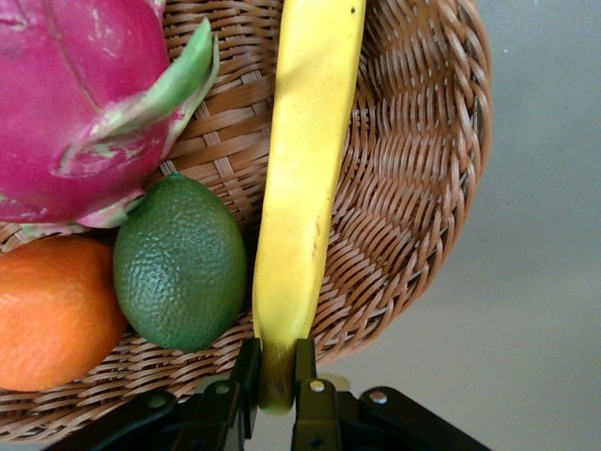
**The surface at (394, 133) or the green fruit at (179, 264), farther from camera?**
the surface at (394, 133)

**The surface at (233, 119) or the yellow banana at (305, 179), farther from camera?**
the surface at (233, 119)

**The surface at (309, 376) or the surface at (451, 323), farther from camera?**
the surface at (451, 323)

**The surface at (486, 328) or the surface at (263, 314), farther from camera?**
the surface at (486, 328)

**Camera distance of the surface at (438, 77), in inches?**
6.0 in

**In three-dimensional space, how far apart are the surface at (263, 314) and the yellow banana at (305, 179), in inches?**
2.3 in

